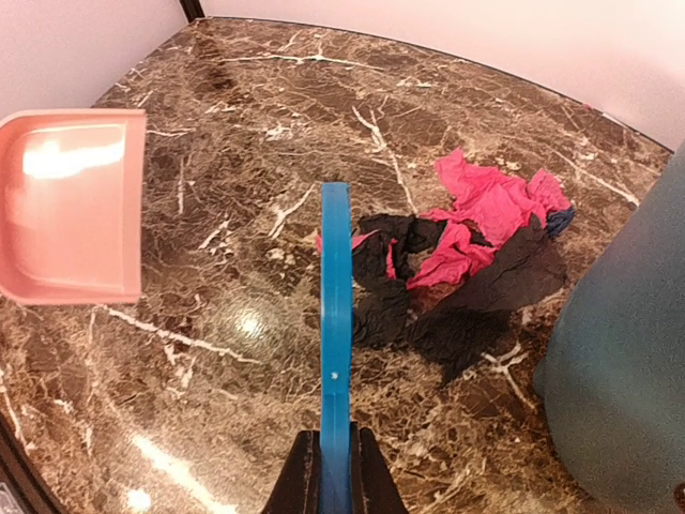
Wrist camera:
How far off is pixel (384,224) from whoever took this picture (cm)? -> 32.0
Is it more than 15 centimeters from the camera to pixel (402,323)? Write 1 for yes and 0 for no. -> 1
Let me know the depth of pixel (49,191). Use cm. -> 20.6
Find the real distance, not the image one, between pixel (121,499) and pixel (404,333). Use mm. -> 284
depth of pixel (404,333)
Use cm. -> 27.6
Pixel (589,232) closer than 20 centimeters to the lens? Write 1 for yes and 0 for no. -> 0
